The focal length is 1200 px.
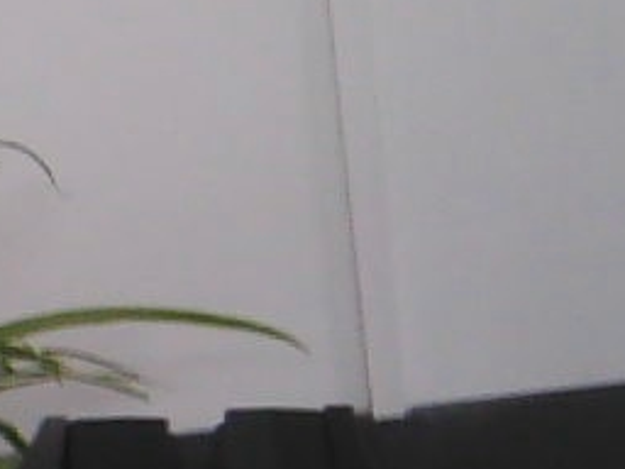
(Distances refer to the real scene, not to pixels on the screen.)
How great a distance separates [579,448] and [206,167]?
1.020 feet

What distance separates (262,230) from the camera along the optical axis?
0.848 metres

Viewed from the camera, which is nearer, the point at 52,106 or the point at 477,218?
the point at 52,106

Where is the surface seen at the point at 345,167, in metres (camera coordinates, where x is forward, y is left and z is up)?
(0.841, -0.023, 0.047)

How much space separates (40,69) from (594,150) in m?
0.384

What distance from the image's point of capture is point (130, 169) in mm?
823

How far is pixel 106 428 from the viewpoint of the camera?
11.3 cm

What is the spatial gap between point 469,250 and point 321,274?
0.349 feet

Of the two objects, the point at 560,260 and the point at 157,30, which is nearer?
the point at 157,30

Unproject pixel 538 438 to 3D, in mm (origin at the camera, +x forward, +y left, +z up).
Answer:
(847, -152, -138)

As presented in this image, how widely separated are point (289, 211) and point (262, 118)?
0.069 m

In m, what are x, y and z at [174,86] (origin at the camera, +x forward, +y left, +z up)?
(0.809, 0.093, 0.100)

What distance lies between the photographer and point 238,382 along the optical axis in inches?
34.79

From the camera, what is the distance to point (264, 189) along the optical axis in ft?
2.753

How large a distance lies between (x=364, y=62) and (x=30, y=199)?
248 millimetres

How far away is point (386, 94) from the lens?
2.720ft

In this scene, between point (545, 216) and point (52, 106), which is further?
point (545, 216)

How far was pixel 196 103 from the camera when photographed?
815 mm

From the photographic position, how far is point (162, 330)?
2.828ft

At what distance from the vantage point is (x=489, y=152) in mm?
850

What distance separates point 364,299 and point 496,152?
0.138 meters
